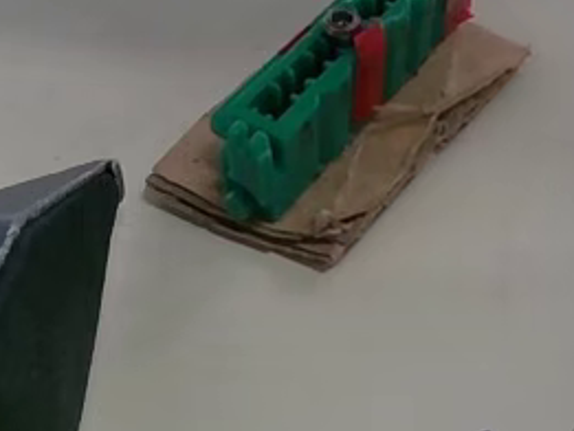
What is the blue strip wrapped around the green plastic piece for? The strip is red, not blue; its purpose isn't clear
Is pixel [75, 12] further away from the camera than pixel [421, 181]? yes
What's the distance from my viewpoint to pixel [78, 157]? approx. 12.0 cm
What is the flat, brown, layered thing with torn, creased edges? A piece of folded cardboard
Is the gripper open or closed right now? It can't be told for sure, since only one dark finger-like part shows at the left edge.
